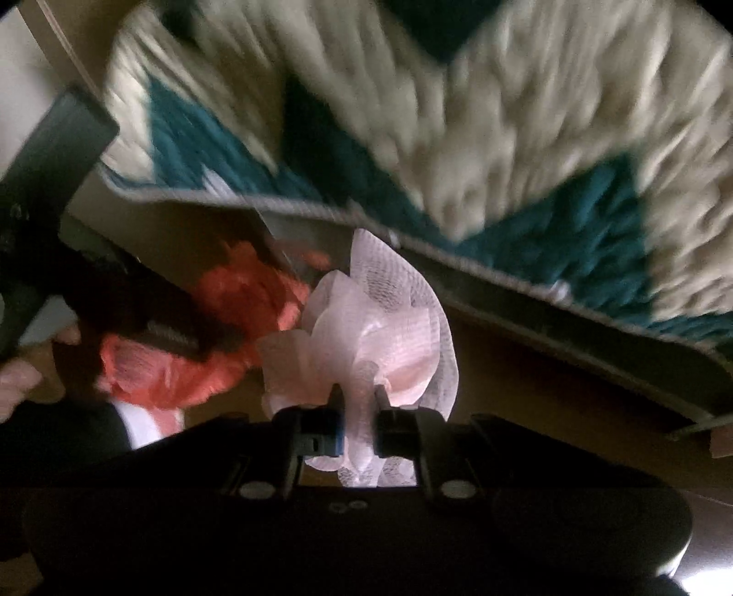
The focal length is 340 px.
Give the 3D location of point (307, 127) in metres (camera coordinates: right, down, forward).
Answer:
(-0.026, -0.093, 0.157)

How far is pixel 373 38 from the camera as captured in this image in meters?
0.092

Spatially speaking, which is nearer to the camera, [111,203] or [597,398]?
[597,398]

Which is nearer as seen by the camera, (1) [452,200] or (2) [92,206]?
(1) [452,200]

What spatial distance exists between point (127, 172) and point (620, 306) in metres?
0.386

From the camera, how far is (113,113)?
18.6 cm

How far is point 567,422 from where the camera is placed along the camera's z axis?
316mm

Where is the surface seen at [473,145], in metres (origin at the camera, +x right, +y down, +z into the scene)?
(0.045, -0.063, 0.117)

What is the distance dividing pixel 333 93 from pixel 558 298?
0.548 feet

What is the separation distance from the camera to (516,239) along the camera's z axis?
0.152 meters

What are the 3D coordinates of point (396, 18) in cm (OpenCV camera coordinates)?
(1.3, -9.5, 8.1)

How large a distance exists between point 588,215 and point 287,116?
0.154 metres

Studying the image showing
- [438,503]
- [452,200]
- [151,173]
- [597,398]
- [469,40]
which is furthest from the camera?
[597,398]

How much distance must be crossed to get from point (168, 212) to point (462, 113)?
0.653 meters

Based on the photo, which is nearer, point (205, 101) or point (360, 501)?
point (360, 501)

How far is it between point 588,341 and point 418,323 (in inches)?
7.95

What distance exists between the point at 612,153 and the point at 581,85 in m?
0.027

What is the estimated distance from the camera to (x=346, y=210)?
223 millimetres

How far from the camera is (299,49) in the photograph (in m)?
0.108

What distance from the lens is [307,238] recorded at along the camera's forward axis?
1.150ft

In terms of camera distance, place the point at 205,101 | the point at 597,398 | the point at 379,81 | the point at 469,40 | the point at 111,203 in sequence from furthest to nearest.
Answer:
the point at 111,203
the point at 597,398
the point at 205,101
the point at 379,81
the point at 469,40

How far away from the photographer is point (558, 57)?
0.224 ft

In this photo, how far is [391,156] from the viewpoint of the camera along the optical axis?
0.474 feet
